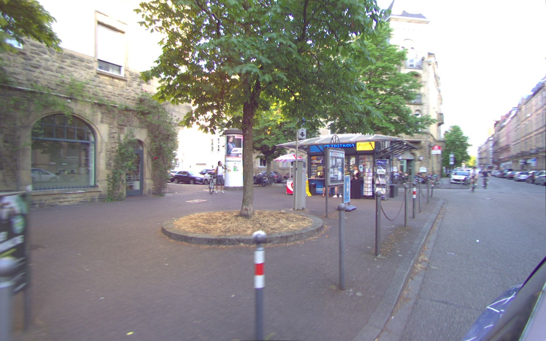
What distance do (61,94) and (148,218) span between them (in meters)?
6.48

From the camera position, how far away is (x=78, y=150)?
15428 millimetres

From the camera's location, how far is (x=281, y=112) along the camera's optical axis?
32.3ft

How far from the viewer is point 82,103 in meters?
10.8

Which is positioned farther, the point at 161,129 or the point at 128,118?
the point at 161,129

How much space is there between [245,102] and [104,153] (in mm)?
8281

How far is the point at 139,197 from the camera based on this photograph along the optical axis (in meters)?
13.0

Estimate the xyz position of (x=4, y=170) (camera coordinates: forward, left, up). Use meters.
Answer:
(9.39, 8.80, -0.10)

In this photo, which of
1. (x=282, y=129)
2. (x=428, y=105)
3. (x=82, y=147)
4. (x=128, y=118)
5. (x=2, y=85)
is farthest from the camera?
(x=428, y=105)

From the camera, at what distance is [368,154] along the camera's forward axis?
13696 millimetres

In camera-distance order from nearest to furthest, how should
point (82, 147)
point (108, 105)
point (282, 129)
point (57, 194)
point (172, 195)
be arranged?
1. point (57, 194)
2. point (108, 105)
3. point (172, 195)
4. point (82, 147)
5. point (282, 129)

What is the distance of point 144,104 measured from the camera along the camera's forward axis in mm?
13098

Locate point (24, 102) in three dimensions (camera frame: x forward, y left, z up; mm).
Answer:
(9776, 8481, 2149)

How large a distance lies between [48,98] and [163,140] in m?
4.99

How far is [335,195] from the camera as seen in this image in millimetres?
13908

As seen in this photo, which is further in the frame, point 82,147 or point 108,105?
point 82,147

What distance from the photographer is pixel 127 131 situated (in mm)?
12653

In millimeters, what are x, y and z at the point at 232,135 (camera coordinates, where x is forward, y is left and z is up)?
(19260, 2489, 2115)

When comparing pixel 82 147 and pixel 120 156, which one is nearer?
pixel 120 156

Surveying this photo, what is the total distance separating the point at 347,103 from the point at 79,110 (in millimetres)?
10473

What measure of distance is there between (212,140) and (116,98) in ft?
110

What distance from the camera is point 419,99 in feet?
98.4

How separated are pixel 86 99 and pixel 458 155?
68.3 meters
